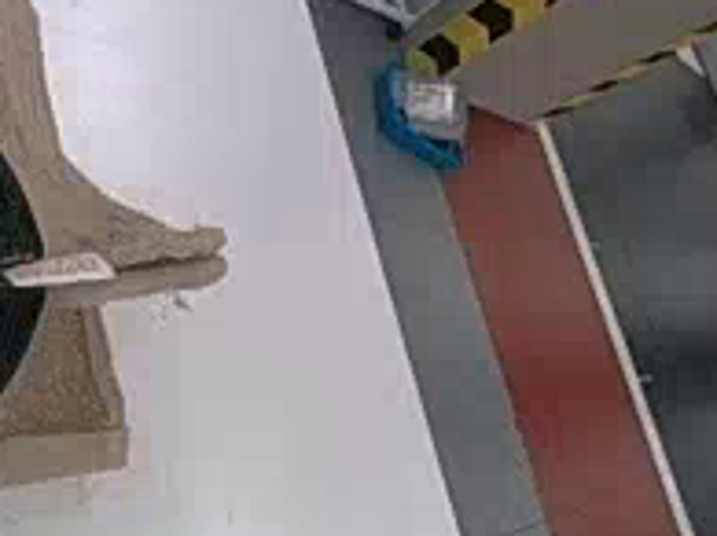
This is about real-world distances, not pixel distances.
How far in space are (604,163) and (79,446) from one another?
3.629 meters

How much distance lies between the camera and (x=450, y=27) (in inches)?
92.65

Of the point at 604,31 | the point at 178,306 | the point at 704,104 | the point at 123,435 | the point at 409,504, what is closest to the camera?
the point at 123,435

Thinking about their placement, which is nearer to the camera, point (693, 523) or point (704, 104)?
point (693, 523)

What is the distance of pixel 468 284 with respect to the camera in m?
2.292

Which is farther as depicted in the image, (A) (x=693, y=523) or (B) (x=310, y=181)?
(A) (x=693, y=523)

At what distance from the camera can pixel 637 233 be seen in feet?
11.860

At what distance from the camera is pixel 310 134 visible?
491 mm

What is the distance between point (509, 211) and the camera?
2.691m

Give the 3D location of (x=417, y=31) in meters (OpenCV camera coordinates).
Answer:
(0.172, -0.716, 2.422)

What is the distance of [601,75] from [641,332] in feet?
3.447

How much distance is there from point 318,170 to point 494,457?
1.715 m

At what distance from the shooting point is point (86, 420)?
0.944 feet

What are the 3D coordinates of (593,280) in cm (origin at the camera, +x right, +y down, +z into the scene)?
(86.7, 4.8, 302.4)

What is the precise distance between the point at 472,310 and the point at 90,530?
79.38 inches

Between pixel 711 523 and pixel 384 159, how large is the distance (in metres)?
1.921

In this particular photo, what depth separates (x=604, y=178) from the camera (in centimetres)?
357.2

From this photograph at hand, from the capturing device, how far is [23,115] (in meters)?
0.322

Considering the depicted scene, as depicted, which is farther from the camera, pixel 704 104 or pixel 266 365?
pixel 704 104

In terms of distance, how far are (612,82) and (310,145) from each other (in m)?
2.602

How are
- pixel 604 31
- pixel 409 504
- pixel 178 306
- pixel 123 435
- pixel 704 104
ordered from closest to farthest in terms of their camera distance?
pixel 123 435, pixel 178 306, pixel 409 504, pixel 604 31, pixel 704 104

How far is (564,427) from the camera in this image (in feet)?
7.901

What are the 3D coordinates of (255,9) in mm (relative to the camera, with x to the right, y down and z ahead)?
(-65, -163, 498)
